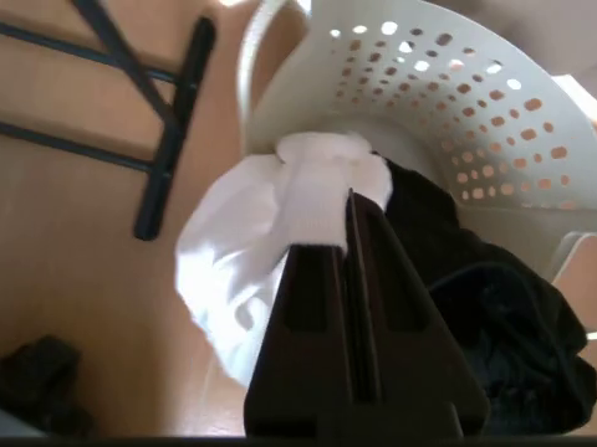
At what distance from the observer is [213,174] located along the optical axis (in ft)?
2.351

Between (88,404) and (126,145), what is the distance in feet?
1.448

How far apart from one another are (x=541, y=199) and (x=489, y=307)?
0.248 m

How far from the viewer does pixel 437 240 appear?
1.231ft

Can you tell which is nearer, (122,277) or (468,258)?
(468,258)

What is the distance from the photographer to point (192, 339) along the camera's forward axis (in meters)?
0.697

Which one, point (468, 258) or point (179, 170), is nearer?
point (468, 258)

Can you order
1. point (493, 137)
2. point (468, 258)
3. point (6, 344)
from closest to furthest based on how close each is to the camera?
1. point (468, 258)
2. point (493, 137)
3. point (6, 344)

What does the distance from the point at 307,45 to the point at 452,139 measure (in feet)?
1.073

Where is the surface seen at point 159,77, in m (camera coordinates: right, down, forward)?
(-0.242, -0.255, 0.710)

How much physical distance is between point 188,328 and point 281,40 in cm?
54.9

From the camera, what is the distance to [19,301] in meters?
0.677

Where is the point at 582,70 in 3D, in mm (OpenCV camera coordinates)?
(496, -268, 684)

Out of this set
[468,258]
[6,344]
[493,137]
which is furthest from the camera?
[6,344]

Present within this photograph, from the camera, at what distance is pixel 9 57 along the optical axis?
0.698m

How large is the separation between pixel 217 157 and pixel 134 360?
14.89 inches

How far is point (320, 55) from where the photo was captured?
0.487 meters

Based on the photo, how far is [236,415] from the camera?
2.285 ft

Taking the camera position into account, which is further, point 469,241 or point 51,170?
point 51,170

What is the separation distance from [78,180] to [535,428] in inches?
28.82

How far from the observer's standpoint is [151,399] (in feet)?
2.257

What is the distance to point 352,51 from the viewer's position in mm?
512

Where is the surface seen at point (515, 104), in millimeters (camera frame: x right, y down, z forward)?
(279, -153, 508)
